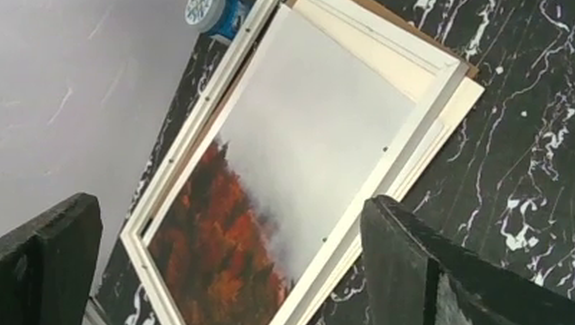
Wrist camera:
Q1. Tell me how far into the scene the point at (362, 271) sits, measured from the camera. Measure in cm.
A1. 58.0 cm.

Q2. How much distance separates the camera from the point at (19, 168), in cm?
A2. 83.2 cm.

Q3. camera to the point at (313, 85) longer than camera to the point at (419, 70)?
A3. Yep.

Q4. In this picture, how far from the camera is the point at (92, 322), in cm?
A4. 90.5 cm.

